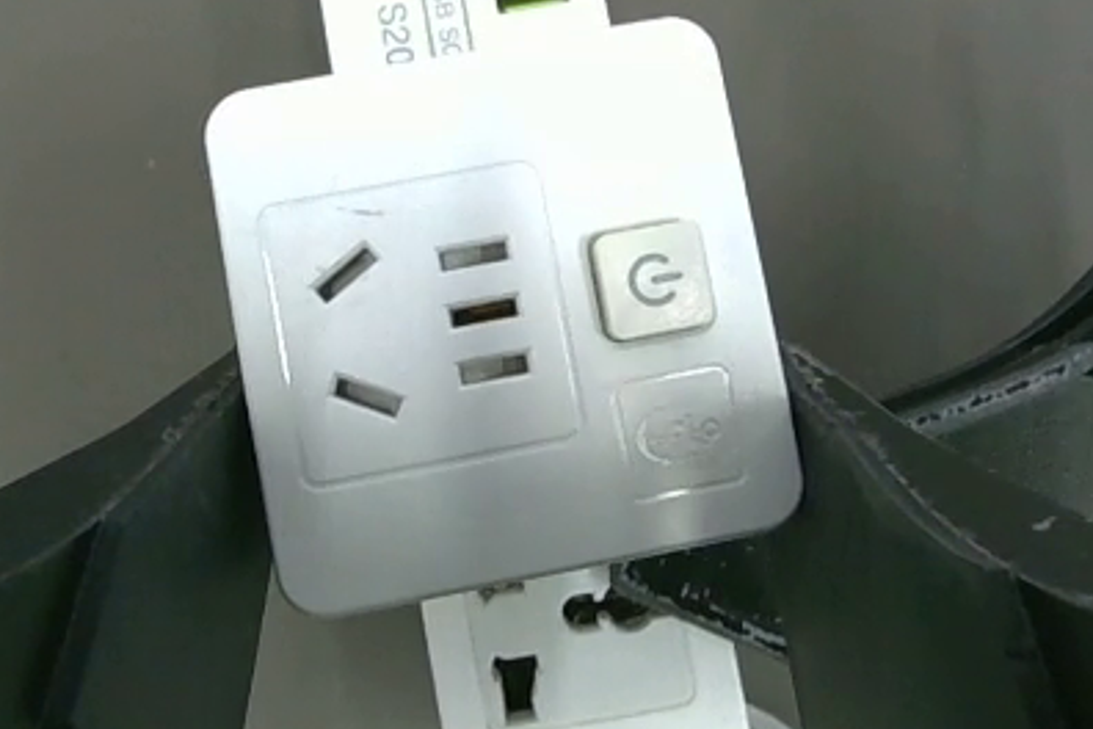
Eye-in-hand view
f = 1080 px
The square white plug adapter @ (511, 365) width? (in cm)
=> Approximately 5.8 cm
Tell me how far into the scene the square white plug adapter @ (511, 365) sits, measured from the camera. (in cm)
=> Approximately 11.7 cm
